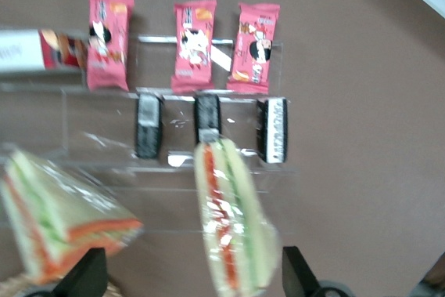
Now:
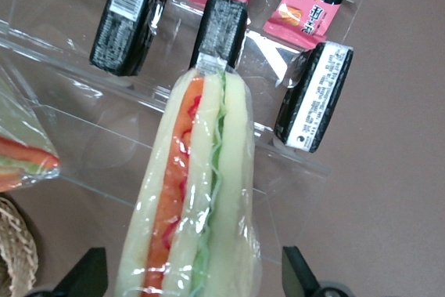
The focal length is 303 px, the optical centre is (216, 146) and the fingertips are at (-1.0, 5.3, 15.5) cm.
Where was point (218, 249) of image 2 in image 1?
[255, 234]
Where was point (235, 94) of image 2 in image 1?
[230, 150]
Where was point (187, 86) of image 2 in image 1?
[202, 155]
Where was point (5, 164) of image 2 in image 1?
[116, 234]
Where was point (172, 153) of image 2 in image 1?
[211, 195]
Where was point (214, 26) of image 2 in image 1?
[203, 112]
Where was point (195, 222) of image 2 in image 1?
[238, 225]
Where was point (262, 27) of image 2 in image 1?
[225, 86]
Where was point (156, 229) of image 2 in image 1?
[219, 235]
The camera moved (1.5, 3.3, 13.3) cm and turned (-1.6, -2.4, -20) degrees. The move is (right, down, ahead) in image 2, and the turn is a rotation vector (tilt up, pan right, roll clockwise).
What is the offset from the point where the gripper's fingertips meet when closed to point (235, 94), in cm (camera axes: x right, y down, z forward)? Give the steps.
Same point in image 1: (230, 150)
Lens distortion: small
Without the rotation = (230, 150) rotated by (1.6, 2.4, 20) degrees = (242, 148)
Shift in y = 148 - 94 = 54 px
Pixels from centre = 148 - 146 = 2 px
Depth = (focal length * move down - pixels from centre * move ahead) / shift = (303 * 3.3 - 2 * 13.3) / 54 = (999.9 - 26.6) / 54 = 973.3 / 54 = 18.0 cm
Right of the camera = (x - centre x) * depth / focal length = (235 - 216) * 18.0 / 303 = 1.1 cm
Down from the camera = (y - centre y) * depth / focal length = (94 - 146) * 18.0 / 303 = -3.1 cm
Offset = (right, down, depth) - fingertips = (1.1, -3.1, 18.0) - (-1.0, 5.3, 15.5) = (2.1, -8.4, 2.5) cm
If I closed now, would that point be between the fingertips? no
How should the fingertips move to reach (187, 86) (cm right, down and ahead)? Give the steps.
Same point in image 1: (202, 155)
Lens distortion: small
Without the rotation = (202, 155) rotated by (1.6, 2.4, 20) degrees = (214, 144)
Shift in y = 144 - 86 = 58 px
Pixels from centre = 144 - 146 = -2 px
Depth = (focal length * move down - pixels from centre * move ahead) / shift = (303 * 3.3 - (-2) * 13.3) / 58 = (999.9 - (-26.6)) / 58 = 1026.5 / 58 = 17.7 cm
Right of the camera = (x - centre x) * depth / focal length = (187 - 216) * 17.7 / 303 = -1.7 cm
Down from the camera = (y - centre y) * depth / focal length = (86 - 146) * 17.7 / 303 = -3.5 cm
Offset = (right, down, depth) - fingertips = (-1.7, -3.5, 17.7) - (-1.0, 5.3, 15.5) = (-0.7, -8.8, 2.2) cm
If I closed now, would that point be between the fingertips? no
